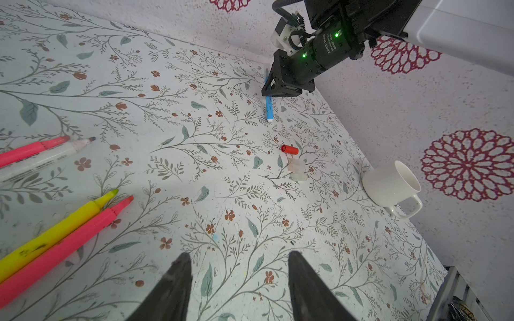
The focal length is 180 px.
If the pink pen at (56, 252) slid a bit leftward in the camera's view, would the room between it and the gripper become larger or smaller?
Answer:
Larger
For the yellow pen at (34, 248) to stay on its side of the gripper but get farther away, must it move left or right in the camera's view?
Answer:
Left
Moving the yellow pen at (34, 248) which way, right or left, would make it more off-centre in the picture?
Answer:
Left
